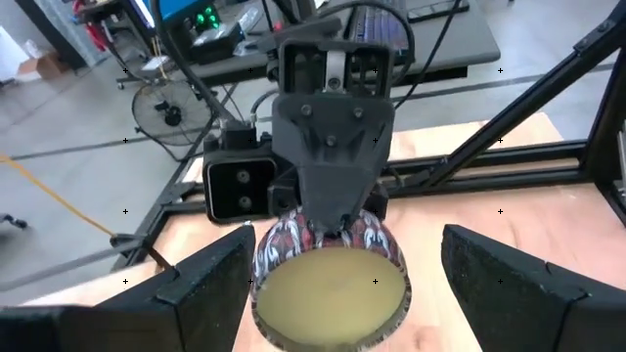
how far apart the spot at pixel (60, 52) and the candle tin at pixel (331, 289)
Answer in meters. Approx. 6.95 meters.
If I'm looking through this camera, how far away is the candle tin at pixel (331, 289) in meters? Approx. 0.11 meters.
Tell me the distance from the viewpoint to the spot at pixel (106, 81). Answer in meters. Approx. 4.53 meters.
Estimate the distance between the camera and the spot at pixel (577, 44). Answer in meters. Approx. 0.33 meters.
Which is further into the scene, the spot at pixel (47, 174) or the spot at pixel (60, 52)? The spot at pixel (60, 52).
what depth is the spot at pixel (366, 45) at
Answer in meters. Approx. 0.15 meters.
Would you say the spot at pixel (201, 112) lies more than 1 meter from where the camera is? Yes.
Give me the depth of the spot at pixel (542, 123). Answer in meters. Approx. 0.54 meters.
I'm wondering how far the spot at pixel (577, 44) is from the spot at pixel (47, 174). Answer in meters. Approx. 3.77 meters.
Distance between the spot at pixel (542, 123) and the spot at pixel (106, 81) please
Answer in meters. Approx. 5.41 meters.
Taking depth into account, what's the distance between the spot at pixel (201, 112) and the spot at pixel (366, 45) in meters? Approx. 2.40 meters.
